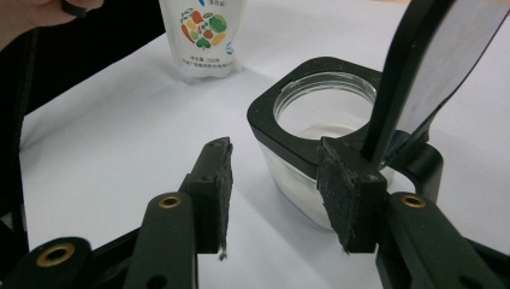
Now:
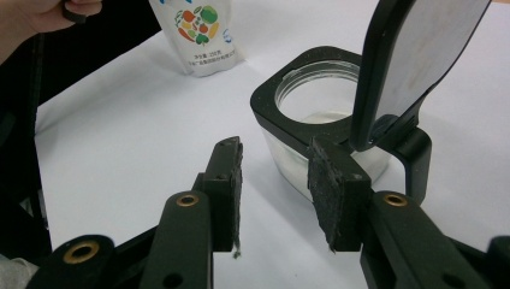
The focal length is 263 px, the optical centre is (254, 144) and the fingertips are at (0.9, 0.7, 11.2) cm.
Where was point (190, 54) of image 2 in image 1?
[187, 53]
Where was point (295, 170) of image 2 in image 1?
[295, 187]
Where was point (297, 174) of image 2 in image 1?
[297, 191]
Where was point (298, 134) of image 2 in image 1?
[298, 149]
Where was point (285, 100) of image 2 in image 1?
[284, 113]
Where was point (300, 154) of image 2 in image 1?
[300, 171]
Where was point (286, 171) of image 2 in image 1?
[285, 188]
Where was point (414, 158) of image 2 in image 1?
[425, 178]
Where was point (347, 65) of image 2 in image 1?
[349, 77]
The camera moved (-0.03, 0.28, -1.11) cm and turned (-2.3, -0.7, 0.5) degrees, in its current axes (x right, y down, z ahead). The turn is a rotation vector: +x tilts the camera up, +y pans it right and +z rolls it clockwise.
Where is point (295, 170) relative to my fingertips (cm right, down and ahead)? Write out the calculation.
Same point in image 1: (295, 187)
Lens distortion: small
Without the rotation = (295, 187) rotated by (2.3, 0.7, -0.5) degrees = (298, 176)
Shift in y = 176 − 170 = 6 px, too small to triangulate
Depth by eye ≈ 18.7 cm
Right of the camera = (x − centre x) × depth ÷ focal length = (295 − 254) × 18.7 ÷ 263 = 2.9 cm
Down from the camera = (y − centre y) × depth ÷ focal length = (170 − 144) × 18.7 ÷ 263 = 1.8 cm
From the fingertips = (right, down, depth) − fingertips = (2.9, 1.8, 18.7) − (0.9, 0.7, 11.2) = (2.0, 1.1, 7.5) cm
Is that point where the fingertips would close? no
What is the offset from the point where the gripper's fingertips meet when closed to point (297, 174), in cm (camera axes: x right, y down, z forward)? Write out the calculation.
Same point in image 1: (297, 191)
Lens distortion: small
Without the rotation = (297, 191) rotated by (2.3, 0.7, -0.5) degrees = (300, 180)
Shift in y = 180 − 174 = 6 px, too small to triangulate
Depth by eye ≈ 18.8 cm
Right of the camera = (x − centre x) × depth ÷ focal length = (297 − 254) × 18.8 ÷ 263 = 3.1 cm
Down from the camera = (y − centre y) × depth ÷ focal length = (174 − 144) × 18.8 ÷ 263 = 2.1 cm
From the fingertips = (right, down, depth) − fingertips = (3.1, 2.1, 18.8) − (0.9, 0.7, 11.2) = (2.2, 1.4, 7.6) cm
Is that point where the fingertips would close? no
